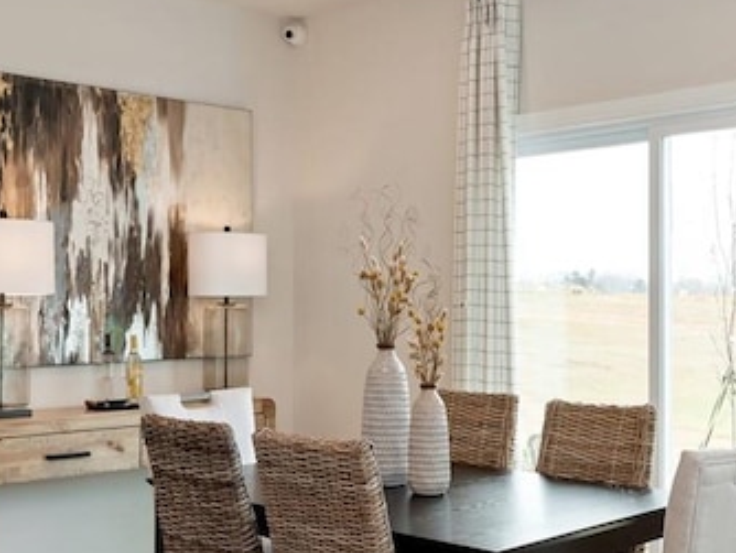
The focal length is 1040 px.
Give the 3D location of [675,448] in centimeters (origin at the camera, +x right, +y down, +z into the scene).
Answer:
(122, 68, 406)

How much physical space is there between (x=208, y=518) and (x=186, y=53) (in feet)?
10.1

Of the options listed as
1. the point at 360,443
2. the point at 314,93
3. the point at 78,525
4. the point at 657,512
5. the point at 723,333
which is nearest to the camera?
the point at 360,443

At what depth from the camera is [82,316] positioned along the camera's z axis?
15.5ft

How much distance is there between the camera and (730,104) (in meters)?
3.85

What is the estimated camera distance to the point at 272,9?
548cm

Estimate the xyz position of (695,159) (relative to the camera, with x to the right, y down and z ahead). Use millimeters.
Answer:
(1269, -452, 4018)

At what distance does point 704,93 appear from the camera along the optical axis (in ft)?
12.8

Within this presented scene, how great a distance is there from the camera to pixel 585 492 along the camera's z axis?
2.98 meters

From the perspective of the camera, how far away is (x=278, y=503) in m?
2.45

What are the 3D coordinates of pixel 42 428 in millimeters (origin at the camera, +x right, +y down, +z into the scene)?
(-1310, 615, 4208)

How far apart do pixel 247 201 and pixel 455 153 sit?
1.22 metres

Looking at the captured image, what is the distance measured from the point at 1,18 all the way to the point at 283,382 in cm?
226

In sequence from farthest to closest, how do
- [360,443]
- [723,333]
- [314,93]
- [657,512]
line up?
[314,93]
[723,333]
[657,512]
[360,443]

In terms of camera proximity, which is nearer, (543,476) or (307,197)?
(543,476)

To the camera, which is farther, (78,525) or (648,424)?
(78,525)

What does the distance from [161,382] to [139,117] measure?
1264 mm

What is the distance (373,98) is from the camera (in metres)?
5.25

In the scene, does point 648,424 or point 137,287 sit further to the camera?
point 137,287

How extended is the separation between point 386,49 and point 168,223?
1371 mm

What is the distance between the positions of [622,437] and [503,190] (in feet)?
5.29

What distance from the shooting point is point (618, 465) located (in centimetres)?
318

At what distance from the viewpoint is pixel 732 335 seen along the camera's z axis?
388 centimetres
